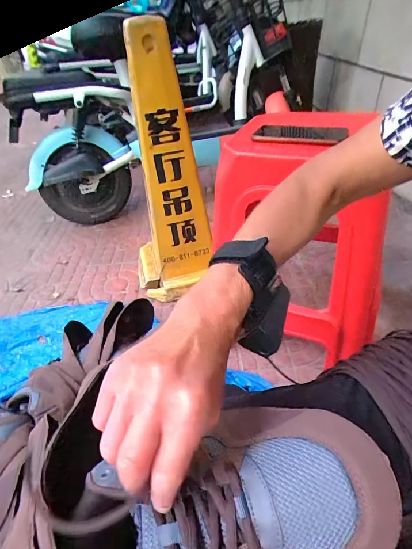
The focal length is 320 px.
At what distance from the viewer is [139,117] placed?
0.725 m

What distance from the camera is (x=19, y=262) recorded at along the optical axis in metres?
1.162

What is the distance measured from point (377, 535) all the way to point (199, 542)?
0.099 m

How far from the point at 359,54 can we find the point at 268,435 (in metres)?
2.237

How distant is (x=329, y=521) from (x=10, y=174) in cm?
180.0

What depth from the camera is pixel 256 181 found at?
22.78 inches

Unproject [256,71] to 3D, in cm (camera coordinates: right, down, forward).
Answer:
(23.9, -96.6, 152.8)

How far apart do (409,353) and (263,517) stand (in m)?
0.224

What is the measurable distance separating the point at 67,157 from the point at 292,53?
3.757 feet

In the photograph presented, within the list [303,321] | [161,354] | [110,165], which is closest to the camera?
[161,354]

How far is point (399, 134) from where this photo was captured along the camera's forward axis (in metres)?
0.239

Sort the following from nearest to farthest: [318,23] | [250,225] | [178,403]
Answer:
[178,403]
[250,225]
[318,23]

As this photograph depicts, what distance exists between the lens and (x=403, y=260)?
1.046 metres

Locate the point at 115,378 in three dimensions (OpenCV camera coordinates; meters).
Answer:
(-0.054, 0.063, 0.194)

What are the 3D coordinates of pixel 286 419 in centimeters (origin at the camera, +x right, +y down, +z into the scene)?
(5.6, 10.0, 22.2)

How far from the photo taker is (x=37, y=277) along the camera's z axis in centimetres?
109.7

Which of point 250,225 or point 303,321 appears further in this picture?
point 303,321

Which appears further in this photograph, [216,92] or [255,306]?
[216,92]

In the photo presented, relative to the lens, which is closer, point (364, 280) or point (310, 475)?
point (310, 475)

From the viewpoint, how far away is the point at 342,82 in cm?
182.1

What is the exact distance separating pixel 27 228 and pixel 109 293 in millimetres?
561

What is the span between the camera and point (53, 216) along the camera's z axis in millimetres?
1364

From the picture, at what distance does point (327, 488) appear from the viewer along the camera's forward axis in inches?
7.10
